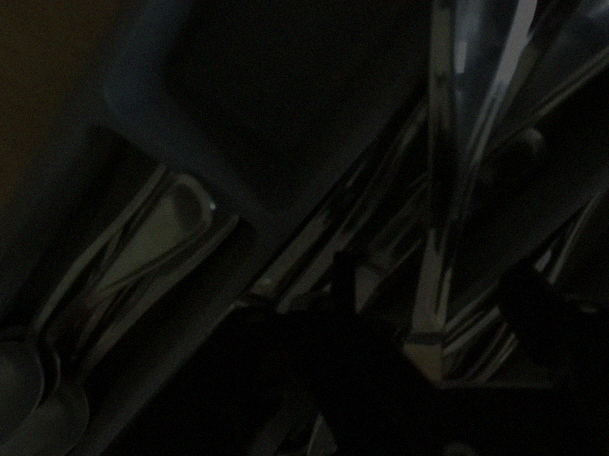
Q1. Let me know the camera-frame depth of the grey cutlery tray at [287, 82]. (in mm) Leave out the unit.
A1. 166

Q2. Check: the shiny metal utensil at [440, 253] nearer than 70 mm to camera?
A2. No

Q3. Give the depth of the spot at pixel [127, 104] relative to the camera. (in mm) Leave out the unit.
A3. 135

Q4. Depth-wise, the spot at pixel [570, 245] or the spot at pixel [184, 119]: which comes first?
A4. spot at pixel [184, 119]

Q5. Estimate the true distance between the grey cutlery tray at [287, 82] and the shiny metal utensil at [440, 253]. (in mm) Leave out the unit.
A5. 80

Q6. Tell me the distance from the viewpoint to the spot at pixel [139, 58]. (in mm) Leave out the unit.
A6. 135

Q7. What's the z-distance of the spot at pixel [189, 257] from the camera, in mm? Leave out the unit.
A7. 180

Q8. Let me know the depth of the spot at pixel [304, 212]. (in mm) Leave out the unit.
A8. 144

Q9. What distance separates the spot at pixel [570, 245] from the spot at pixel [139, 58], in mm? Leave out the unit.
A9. 165

